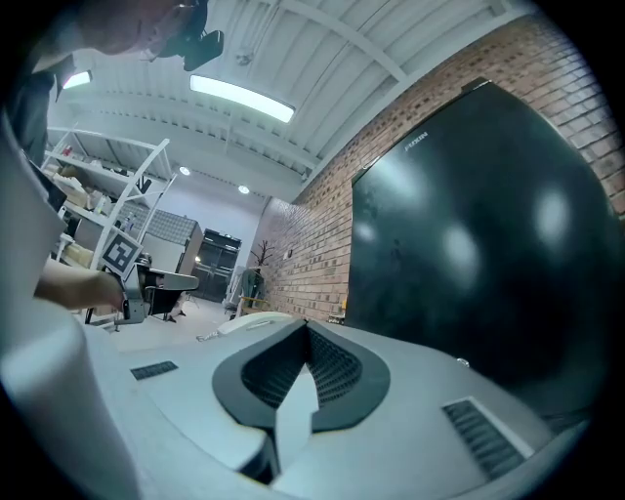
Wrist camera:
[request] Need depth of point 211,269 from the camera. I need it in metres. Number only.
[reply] 5.41
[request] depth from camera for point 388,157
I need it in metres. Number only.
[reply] 0.27
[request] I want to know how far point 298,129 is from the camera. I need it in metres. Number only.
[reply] 1.67
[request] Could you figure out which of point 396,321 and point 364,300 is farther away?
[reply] point 364,300
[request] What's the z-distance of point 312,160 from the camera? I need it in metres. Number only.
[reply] 2.00
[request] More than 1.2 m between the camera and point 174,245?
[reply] yes
